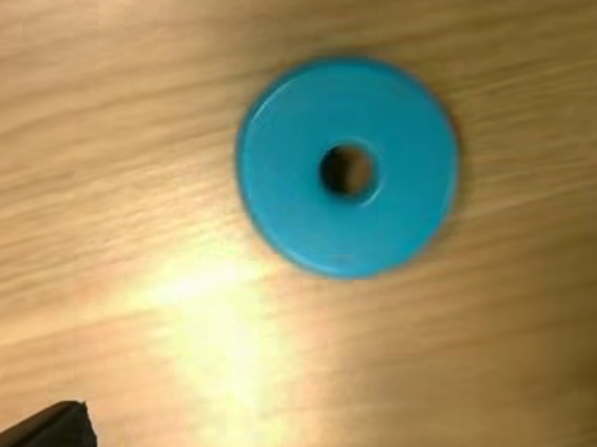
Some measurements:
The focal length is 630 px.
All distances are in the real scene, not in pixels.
est. distance point (575, 166) to point (56, 387): 17.9 cm.
point (347, 428) z-depth: 20.7 cm.
point (56, 387) camera range: 21.2 cm.
